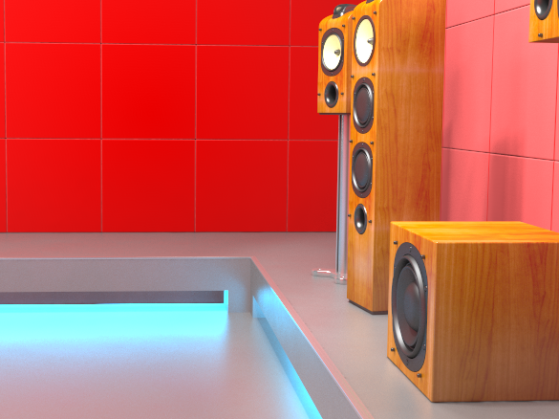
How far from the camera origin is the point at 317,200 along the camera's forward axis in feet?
15.2

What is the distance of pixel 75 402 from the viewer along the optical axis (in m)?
2.58

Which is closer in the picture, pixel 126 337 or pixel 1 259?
pixel 126 337

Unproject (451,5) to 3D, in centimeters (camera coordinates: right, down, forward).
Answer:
(71, -84, 354)

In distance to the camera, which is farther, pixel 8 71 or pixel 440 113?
pixel 8 71

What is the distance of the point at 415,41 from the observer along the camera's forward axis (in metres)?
2.69

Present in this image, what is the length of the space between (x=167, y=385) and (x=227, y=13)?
2.32 m

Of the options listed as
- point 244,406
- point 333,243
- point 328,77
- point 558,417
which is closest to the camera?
point 558,417

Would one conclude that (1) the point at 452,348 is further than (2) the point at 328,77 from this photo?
No

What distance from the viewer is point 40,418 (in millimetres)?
2435

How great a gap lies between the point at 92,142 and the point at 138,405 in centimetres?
214

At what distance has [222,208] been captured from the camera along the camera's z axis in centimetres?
456

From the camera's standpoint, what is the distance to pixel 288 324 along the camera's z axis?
278 centimetres

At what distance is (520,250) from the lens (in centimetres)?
192

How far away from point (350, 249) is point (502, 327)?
1005 mm

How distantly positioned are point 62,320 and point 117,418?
1.21 m

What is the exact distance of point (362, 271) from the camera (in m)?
2.81

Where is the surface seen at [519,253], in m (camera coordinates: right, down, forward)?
(0.53, 0.09, 1.92)

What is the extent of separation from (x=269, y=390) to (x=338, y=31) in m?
1.35

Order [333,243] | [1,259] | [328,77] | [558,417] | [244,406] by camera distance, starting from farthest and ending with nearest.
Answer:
[333,243] > [1,259] > [328,77] > [244,406] > [558,417]

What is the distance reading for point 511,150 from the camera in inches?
117

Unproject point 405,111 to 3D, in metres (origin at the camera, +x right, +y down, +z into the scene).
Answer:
(0.40, -0.31, 2.71)

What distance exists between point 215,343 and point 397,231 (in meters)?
1.32
